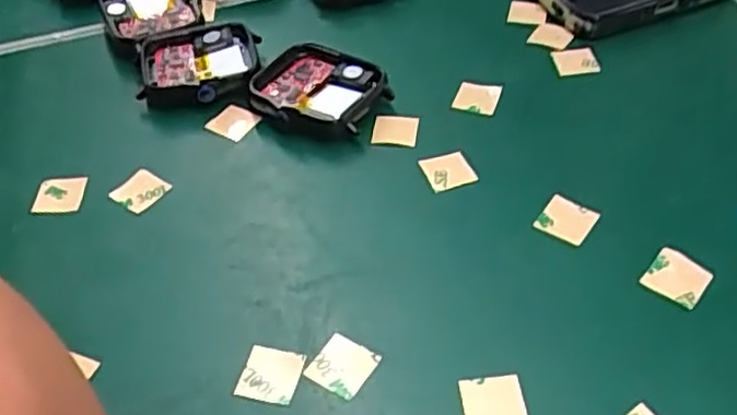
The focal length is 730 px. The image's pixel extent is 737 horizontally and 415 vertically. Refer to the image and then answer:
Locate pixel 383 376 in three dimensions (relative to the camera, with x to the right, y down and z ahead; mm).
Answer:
(4, 44, 193)

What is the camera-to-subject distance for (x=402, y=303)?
0.686 feet

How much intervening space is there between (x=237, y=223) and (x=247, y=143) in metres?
0.040

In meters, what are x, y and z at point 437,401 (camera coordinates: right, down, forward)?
(0.018, 0.050, 0.188)

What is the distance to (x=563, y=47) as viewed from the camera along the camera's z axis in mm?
290

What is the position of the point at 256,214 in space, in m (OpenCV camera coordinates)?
(-0.036, 0.002, 0.235)

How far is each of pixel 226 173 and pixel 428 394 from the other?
109 millimetres

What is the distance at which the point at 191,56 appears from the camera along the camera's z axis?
0.285 metres

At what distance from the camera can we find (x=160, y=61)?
0.284 metres

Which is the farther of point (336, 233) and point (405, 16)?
point (405, 16)

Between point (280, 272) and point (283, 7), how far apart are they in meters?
0.151

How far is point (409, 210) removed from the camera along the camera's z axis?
0.767ft

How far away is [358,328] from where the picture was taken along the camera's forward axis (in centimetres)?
20.3

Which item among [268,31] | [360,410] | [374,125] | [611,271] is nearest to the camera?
[360,410]

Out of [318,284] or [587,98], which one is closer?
[318,284]

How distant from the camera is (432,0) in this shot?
321mm

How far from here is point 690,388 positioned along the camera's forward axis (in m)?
0.187

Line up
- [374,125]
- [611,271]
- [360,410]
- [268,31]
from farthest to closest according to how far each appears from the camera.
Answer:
[268,31] → [374,125] → [611,271] → [360,410]

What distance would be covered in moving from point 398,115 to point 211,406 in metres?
0.124

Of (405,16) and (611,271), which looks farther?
(405,16)

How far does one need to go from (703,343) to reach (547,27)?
151 millimetres

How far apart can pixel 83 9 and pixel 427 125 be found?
16.4cm

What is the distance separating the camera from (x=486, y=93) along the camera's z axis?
0.268m
